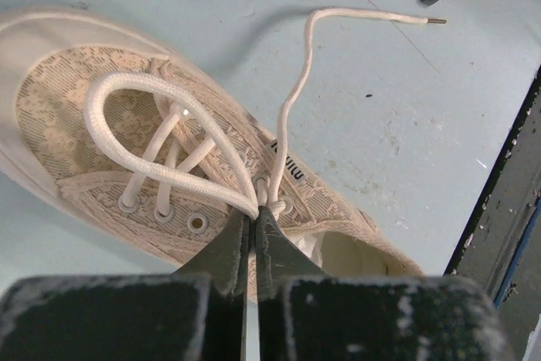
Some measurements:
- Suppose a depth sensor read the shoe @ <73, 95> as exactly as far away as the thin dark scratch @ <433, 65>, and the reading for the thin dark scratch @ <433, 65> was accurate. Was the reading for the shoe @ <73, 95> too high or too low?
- Too high.
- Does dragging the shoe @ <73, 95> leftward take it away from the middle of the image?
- Yes.
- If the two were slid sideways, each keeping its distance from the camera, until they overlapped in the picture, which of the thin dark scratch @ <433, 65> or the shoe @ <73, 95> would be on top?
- The shoe.
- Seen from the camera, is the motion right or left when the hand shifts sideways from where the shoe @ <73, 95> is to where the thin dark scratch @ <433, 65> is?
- Right.
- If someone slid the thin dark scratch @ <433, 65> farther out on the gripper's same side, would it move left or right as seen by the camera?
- Right.
